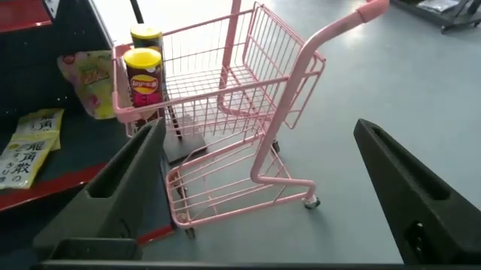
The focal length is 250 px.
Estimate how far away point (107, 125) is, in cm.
77.9
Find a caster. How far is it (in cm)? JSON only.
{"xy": [310, 205], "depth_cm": 109.0}
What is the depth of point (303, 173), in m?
1.25
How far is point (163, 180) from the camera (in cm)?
108.8
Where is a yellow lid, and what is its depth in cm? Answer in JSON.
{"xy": [140, 57], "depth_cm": 47.4}
